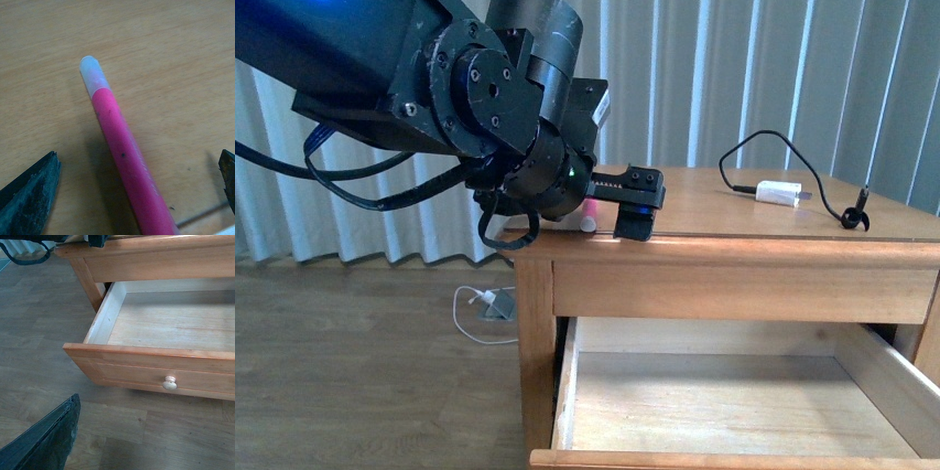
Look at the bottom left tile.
How far does the arm still need to advance before the fingertips are even with the round pale knob at x=169, y=384? In metres, please.
=> roughly 0.183 m
The round pale knob at x=169, y=384 sideways from the fingers: how far? In metres, please.
=> 0.040 m to the right
